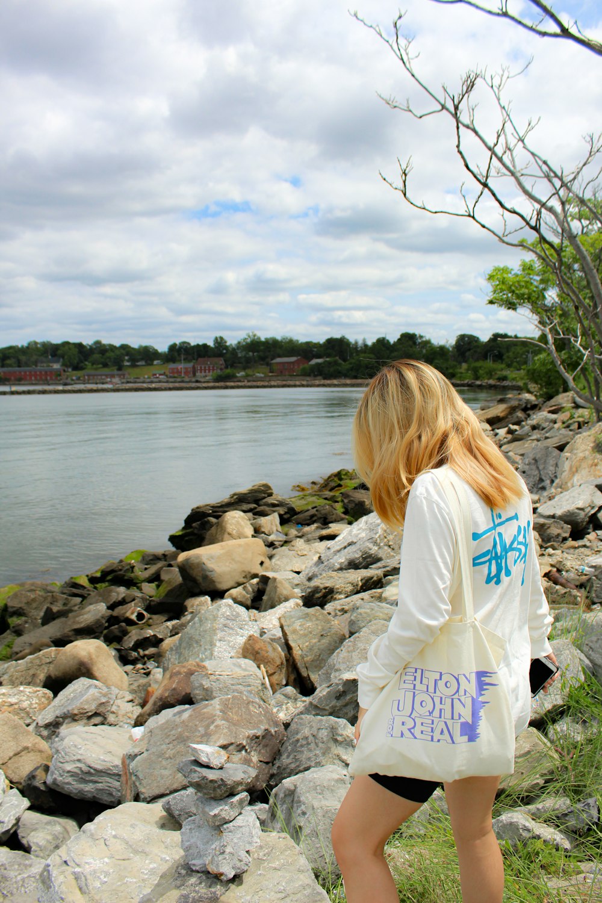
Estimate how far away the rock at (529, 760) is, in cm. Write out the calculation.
Edges: (535, 728), (510, 793)
True size ≈ 33.5 cm
Size in the image = sqrt((535 - 510)^2 + (793 - 728)^2) = 70 px
Focal length ≈ 650 px
Distance = focal length * true size / size in the image = 650 * 33.5 / 70 = 311.1 cm
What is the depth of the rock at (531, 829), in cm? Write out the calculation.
Edges: (494, 834), (568, 839)
True size ≈ 30.3 cm
Size in the image = sqrt((568 - 494)^2 + (839 - 834)^2) = 74 px
Distance = focal length * true size / size in the image = 650 * 30.3 / 74 = 266.1 cm
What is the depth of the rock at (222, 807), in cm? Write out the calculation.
Edges: (195, 805), (248, 801)
True size ≈ 20.1 cm
Size in the image = sqrt((248 - 195)^2 + (805 - 801)^2) = 53 px
Distance = focal length * true size / size in the image = 650 * 20.1 / 53 = 246.5 cm
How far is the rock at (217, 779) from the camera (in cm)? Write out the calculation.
Edges: (177, 768), (256, 775)
True size ≈ 29.5 cm
Size in the image = sqrt((256 - 177)^2 + (775 - 768)^2) = 79 px
Distance = focal length * true size / size in the image = 650 * 29.5 / 79 = 242.7 cm
